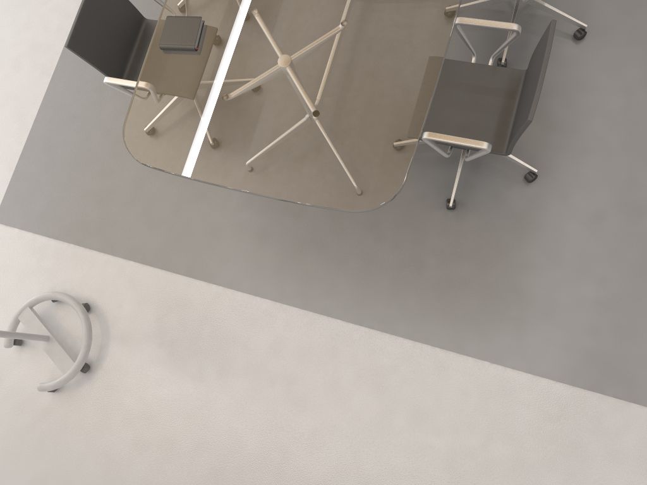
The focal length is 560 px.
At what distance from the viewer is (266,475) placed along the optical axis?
2.76 metres

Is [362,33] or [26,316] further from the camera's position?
[26,316]

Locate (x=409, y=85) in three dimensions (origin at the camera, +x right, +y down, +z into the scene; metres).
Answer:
(0.35, -0.64, 2.28)

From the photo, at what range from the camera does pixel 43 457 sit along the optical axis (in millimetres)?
3048

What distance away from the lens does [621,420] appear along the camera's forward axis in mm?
2475

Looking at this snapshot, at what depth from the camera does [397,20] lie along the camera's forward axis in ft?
7.76

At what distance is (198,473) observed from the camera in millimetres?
2840

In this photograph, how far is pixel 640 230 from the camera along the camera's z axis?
8.64ft

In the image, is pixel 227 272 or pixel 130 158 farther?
pixel 130 158

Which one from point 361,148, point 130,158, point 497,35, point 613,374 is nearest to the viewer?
point 361,148

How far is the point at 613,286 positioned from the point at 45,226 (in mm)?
3145

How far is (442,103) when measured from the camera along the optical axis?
2.55m

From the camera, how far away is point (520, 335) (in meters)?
2.65

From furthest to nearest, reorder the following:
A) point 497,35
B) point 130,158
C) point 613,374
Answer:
1. point 130,158
2. point 497,35
3. point 613,374

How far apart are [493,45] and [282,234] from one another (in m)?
1.53

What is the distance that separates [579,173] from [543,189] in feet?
0.61

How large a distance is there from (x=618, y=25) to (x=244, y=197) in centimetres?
216

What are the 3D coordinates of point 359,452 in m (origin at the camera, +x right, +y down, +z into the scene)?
(0.17, 1.01, 2.69)

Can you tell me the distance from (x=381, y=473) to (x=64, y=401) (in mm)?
1776

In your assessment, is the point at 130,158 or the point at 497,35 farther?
the point at 130,158

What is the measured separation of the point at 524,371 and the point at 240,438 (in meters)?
1.43

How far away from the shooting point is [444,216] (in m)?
2.86

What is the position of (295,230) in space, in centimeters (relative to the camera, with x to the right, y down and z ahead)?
(-15, -7, 302)
